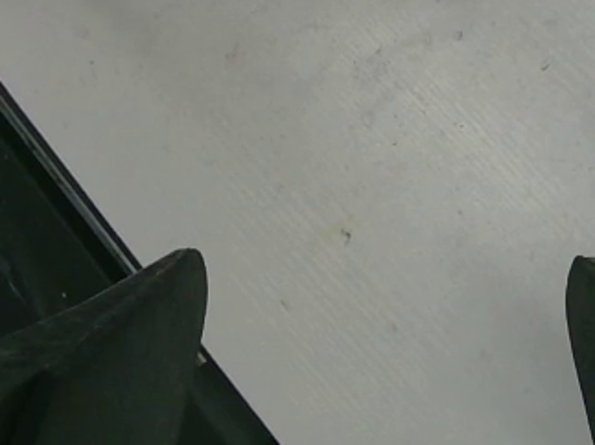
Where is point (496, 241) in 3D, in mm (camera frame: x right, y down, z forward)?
(81, 8, 288)

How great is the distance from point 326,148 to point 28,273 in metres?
0.22

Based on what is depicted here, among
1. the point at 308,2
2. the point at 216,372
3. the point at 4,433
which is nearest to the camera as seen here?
the point at 4,433

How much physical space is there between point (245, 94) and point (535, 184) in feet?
0.47

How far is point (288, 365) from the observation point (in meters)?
0.36

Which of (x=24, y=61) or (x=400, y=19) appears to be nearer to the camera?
(x=400, y=19)

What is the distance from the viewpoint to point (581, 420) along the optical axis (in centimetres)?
28.0

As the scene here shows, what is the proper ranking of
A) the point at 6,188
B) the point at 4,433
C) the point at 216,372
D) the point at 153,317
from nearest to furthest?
1. the point at 4,433
2. the point at 153,317
3. the point at 216,372
4. the point at 6,188

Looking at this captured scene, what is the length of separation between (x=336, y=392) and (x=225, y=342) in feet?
0.22

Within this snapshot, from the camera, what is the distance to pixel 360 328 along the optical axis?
1.089 ft

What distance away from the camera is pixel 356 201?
0.32 meters

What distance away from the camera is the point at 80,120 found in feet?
1.35

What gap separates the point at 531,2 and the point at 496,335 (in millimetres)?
135

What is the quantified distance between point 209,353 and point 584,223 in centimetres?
20.6

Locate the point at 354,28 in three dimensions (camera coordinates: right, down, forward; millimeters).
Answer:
(25, -84, 309)

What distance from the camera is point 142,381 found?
0.390ft

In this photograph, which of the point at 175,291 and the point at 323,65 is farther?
the point at 323,65

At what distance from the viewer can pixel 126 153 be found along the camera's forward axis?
0.40 metres

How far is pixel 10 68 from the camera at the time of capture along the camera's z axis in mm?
437

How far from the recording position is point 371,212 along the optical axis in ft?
1.05

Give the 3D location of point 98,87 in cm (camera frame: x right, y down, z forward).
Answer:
(-10.4, -7.2, 40.0)

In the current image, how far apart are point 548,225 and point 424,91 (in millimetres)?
75

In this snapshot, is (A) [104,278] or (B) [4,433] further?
(A) [104,278]
